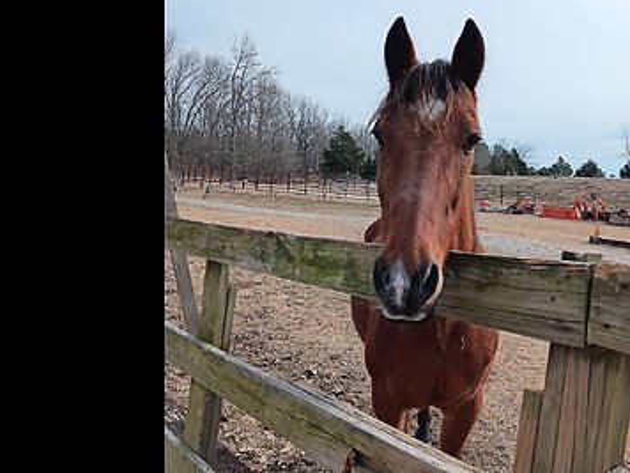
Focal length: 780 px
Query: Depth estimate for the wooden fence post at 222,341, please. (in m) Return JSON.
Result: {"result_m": 3.85}
